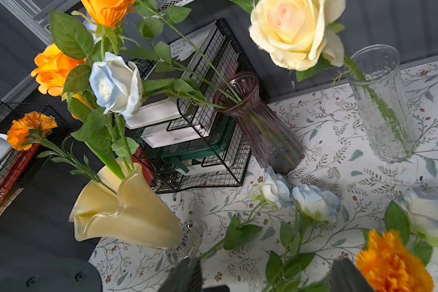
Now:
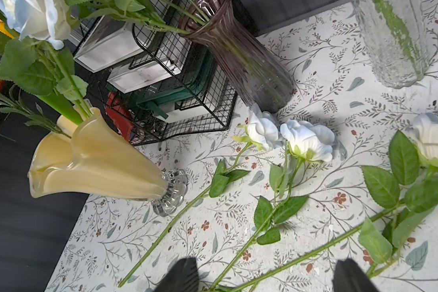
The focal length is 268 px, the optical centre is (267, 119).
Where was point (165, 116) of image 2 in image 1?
[185, 170]
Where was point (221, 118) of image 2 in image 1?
[236, 175]
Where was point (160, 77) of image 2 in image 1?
[188, 137]
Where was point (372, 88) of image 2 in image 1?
[369, 160]
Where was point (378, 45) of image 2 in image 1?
[374, 127]
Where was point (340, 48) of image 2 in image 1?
[342, 123]
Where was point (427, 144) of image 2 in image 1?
[415, 214]
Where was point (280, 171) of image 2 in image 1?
[290, 228]
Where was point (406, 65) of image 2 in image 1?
[397, 146]
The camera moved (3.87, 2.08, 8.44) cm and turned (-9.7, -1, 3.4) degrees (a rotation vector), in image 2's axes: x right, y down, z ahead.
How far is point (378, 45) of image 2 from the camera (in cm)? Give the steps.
In image 1: (374, 127)
Lens distortion: small, but non-square pixels can throw off triangulation
Depth ≈ 35.2 cm
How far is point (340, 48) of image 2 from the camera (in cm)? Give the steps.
In image 1: (342, 123)
Lens distortion: small, but non-square pixels can throw off triangulation
Depth ≈ 51.0 cm
